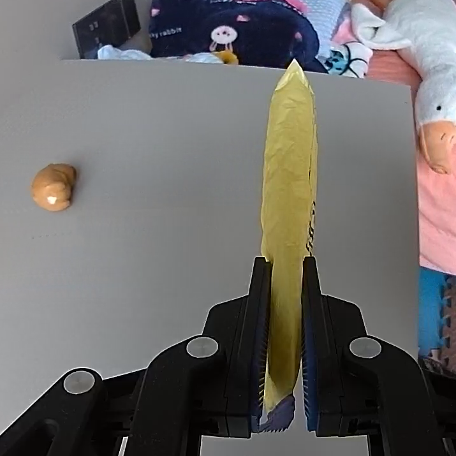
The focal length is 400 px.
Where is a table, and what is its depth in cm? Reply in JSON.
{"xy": [157, 173], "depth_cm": 32.3}
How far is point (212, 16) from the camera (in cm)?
62.1
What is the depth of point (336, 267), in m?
0.260
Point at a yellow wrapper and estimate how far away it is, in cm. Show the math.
Position in the image: (290, 185)
Endpoints: (260, 244), (311, 247)
Apparent size = √((311 - 260)² + (247 - 244)²) = 51 px
True size ≈ 1.5 cm
Depth = focal length · true size / apparent size = 400 · 1.5 / 51 = 11.8 cm
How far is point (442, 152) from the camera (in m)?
0.764
